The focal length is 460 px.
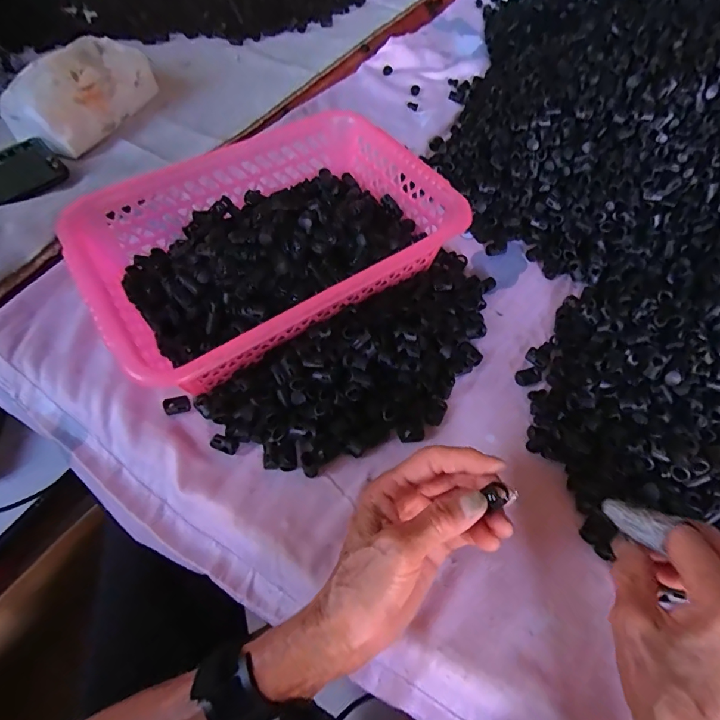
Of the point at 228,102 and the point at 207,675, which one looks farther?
the point at 228,102

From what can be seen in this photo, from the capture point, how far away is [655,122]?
0.45 metres

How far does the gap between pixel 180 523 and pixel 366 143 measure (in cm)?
38.9

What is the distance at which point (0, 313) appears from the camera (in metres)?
0.42

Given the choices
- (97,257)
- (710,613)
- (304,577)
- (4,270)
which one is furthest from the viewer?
(4,270)

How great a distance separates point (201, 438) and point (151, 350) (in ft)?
0.26

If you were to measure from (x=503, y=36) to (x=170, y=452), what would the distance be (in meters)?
0.75

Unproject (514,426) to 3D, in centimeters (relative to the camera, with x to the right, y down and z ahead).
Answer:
(12.3, 5.3, 36.2)

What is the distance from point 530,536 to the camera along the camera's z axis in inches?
12.46

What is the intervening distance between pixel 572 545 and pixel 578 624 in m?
0.05

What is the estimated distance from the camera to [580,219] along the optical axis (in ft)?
1.50

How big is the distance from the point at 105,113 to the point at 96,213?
23.3 cm

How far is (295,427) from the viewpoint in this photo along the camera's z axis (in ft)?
1.10

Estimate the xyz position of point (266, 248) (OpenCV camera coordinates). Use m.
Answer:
(-0.079, -0.094, 0.389)

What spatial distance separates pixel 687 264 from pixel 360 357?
12.35 inches

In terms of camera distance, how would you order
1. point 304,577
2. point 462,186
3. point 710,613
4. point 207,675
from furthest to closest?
point 462,186, point 304,577, point 207,675, point 710,613

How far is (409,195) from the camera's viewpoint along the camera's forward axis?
0.44 meters

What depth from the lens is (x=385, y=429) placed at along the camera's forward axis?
13.70 inches

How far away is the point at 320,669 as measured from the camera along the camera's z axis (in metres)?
0.25

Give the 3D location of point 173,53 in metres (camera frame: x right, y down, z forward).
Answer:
(-0.273, -0.449, 0.681)

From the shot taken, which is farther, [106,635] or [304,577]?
[106,635]

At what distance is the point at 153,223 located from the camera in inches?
17.08

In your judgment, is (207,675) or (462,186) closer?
(207,675)
